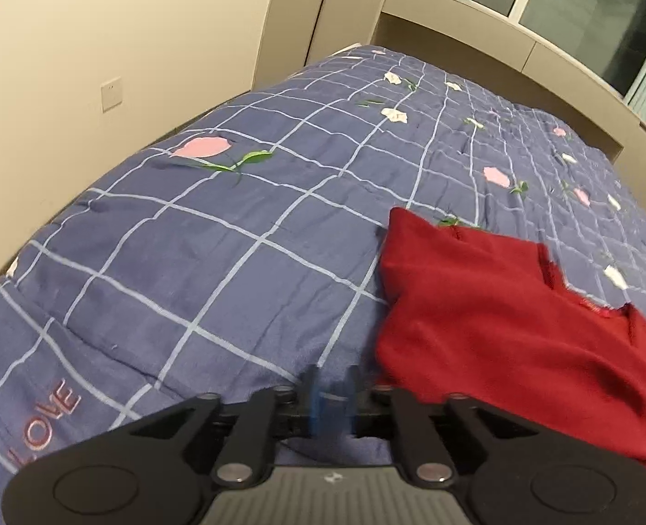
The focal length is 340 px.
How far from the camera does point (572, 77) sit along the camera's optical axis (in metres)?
1.10

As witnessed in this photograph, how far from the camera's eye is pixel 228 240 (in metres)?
0.20

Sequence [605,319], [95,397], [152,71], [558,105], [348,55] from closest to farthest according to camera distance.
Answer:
[95,397] < [605,319] < [348,55] < [152,71] < [558,105]

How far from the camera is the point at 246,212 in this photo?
0.745ft

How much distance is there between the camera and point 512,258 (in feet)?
0.86

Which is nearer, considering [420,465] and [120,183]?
[420,465]

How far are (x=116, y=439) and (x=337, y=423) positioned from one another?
109 mm

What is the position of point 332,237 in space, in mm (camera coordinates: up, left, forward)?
(17, -7, 234)

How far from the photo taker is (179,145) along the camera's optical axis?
11.05 inches

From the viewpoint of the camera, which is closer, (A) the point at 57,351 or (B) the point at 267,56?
(A) the point at 57,351

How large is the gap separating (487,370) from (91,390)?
0.21 meters

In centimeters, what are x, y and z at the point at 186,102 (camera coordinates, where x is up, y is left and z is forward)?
(68.0, 57.2, 123.9)

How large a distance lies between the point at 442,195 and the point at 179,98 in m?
1.27

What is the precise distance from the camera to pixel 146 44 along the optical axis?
2.822ft

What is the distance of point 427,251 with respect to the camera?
0.719 feet

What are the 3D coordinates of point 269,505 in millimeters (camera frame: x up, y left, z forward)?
(-42, 10, 48)

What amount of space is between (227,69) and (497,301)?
63.94 inches

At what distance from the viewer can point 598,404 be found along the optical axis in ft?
0.55

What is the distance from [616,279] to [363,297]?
0.41 m

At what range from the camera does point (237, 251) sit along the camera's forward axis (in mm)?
201

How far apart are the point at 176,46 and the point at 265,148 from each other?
111.7cm

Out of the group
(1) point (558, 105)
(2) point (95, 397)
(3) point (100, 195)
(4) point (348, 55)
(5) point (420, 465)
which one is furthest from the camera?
(1) point (558, 105)
